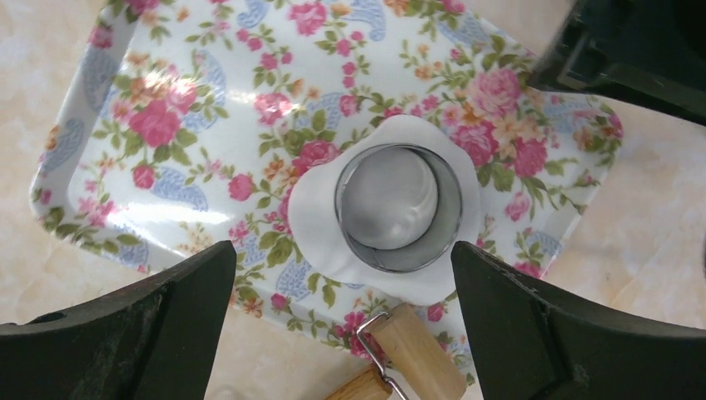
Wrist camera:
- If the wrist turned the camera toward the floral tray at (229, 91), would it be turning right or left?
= left
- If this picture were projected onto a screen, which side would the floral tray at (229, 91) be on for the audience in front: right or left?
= left
